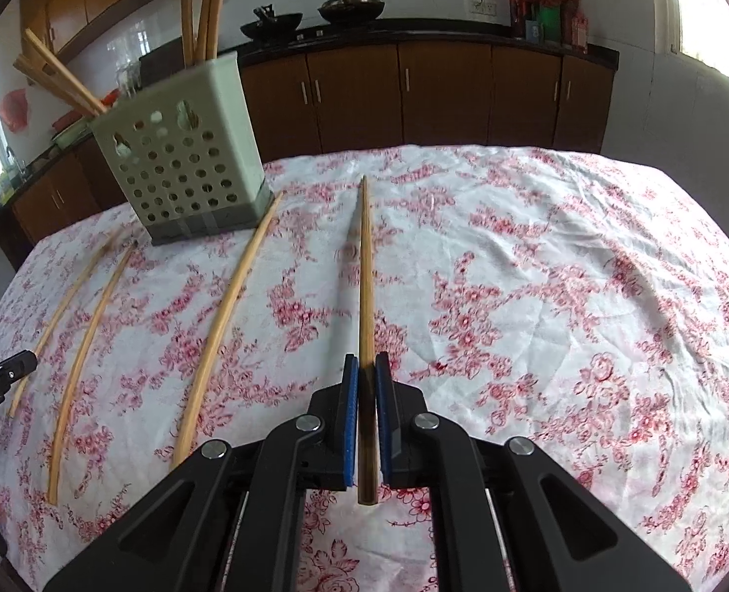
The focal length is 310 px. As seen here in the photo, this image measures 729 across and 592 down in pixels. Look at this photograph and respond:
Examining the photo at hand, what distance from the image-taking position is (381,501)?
0.11m

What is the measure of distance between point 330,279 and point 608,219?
260 mm

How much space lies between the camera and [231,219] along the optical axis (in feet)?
0.79

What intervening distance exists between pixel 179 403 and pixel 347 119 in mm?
1348

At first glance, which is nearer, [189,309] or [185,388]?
[185,388]

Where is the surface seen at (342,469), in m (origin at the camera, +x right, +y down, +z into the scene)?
(-0.005, 0.040, 0.062)

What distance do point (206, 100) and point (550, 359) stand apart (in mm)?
265

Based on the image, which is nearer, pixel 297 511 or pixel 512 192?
pixel 297 511

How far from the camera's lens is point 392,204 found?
24.8 centimetres

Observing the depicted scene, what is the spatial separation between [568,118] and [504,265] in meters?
1.58

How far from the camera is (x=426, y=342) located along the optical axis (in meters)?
0.16

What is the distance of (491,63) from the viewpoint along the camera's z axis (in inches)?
37.92

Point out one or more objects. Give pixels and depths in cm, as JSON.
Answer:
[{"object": "floral cloth", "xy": [541, 286], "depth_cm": 17.2}, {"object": "perforated holder", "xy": [184, 162], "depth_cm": 19.1}]

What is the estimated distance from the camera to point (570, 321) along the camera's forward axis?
0.495ft

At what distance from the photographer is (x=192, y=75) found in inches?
5.43

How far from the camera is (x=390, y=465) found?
0.214ft

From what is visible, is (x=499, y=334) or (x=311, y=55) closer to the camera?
(x=499, y=334)

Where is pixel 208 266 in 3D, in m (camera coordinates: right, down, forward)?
(-0.122, -0.022, 0.217)
